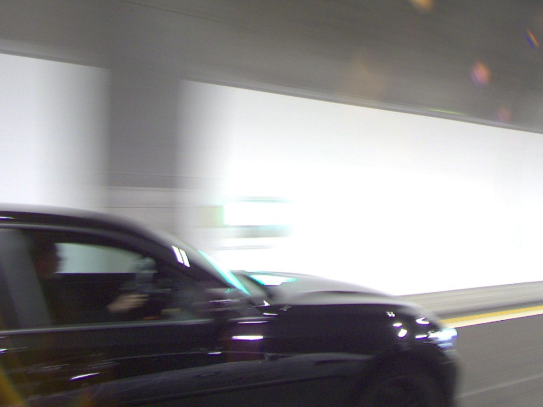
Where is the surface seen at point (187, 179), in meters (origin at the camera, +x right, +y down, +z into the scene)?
(-1.12, -0.31, 6.43)

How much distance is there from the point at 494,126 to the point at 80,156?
7.08 metres

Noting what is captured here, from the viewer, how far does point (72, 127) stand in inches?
231

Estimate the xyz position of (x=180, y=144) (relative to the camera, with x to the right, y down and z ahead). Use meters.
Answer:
(-1.19, -0.75, 6.38)

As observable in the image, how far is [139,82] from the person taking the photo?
5969mm

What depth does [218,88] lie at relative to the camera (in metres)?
6.37

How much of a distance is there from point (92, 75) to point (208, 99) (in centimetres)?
140

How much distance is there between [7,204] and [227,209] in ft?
8.41

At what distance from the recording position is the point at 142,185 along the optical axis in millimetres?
6229

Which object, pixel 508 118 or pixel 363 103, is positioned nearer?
pixel 363 103

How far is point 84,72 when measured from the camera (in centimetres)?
575

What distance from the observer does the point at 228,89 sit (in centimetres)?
640

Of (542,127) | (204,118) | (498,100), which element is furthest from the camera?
(542,127)

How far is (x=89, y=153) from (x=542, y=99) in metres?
8.21

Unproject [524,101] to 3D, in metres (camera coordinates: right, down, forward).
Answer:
(4.97, -1.93, 8.58)

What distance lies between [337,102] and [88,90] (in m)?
3.39

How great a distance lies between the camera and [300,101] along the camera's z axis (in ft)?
22.4

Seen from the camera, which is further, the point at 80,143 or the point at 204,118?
the point at 204,118

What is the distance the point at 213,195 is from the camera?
21.6ft

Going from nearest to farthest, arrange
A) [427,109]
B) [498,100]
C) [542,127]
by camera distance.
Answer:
1. [427,109]
2. [498,100]
3. [542,127]

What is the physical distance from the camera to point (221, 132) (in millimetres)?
6510

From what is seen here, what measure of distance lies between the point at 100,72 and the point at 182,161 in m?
1.40
